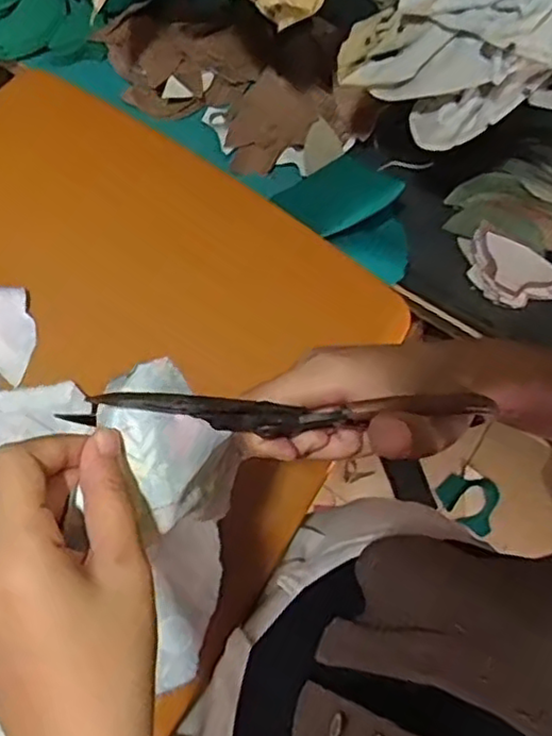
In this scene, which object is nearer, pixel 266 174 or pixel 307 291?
pixel 307 291

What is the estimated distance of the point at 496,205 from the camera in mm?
770

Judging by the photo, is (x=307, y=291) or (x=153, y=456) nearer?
(x=153, y=456)

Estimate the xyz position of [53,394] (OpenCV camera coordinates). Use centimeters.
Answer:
(-19.0, 2.2, 55.1)

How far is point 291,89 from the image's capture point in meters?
0.78

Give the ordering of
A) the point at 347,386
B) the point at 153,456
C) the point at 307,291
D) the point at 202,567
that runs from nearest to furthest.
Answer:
1. the point at 153,456
2. the point at 347,386
3. the point at 202,567
4. the point at 307,291

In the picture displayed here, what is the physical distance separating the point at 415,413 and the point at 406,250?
0.50 metres

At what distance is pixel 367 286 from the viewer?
65.7 cm

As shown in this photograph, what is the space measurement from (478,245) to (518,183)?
74 mm

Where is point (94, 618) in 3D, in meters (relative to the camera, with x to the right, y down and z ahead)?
(-0.059, 0.079, 0.211)

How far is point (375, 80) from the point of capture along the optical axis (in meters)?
0.57

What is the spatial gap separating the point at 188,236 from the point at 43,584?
502 millimetres

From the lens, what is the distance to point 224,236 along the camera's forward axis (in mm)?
653

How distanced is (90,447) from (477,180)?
64.0 centimetres

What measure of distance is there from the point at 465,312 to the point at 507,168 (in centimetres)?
16.1

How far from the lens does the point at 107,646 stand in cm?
21.2

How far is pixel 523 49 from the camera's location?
1.636 ft

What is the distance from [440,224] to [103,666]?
671 mm

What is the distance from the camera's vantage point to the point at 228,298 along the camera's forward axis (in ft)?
2.23

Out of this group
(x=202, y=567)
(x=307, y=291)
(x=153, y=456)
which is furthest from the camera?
(x=307, y=291)

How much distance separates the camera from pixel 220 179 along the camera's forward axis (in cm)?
63.6

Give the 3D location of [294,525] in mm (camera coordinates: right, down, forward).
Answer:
(11, 125, 556)
